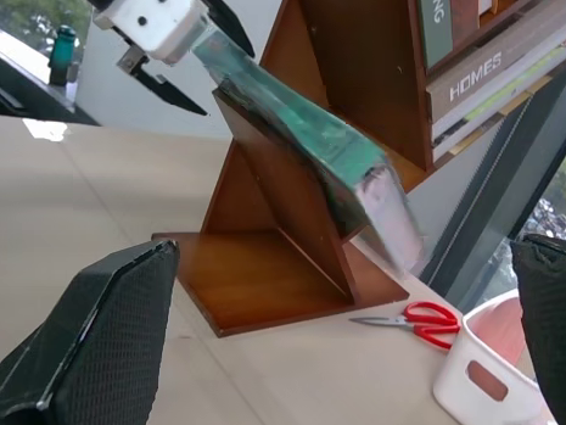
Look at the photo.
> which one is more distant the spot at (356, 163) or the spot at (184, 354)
spot at (184, 354)
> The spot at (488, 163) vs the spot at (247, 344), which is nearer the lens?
spot at (247, 344)
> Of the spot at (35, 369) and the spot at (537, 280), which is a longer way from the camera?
spot at (537, 280)
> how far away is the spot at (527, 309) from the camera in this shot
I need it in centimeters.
9.4
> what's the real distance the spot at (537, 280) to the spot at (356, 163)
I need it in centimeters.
22.1
